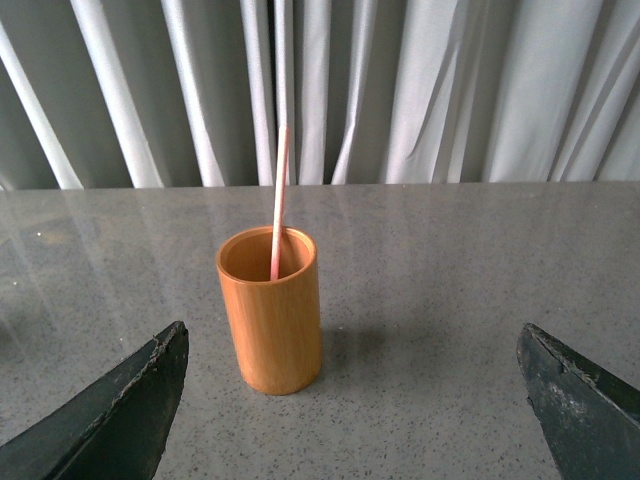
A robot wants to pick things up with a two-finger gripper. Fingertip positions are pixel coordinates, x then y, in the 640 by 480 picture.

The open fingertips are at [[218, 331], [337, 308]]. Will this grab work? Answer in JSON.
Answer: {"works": false, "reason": "slips"}

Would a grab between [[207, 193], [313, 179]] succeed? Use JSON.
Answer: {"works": false, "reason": "slips"}

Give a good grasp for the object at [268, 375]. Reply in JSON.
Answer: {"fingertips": [[213, 275], [319, 259]]}

